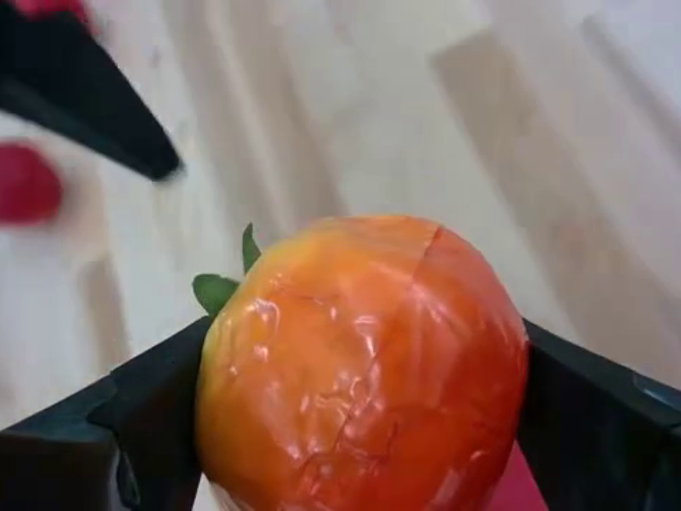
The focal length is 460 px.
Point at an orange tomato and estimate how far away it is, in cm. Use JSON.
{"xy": [361, 362], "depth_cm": 7.0}
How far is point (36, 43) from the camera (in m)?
0.140
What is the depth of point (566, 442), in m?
0.078
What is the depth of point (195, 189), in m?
0.339
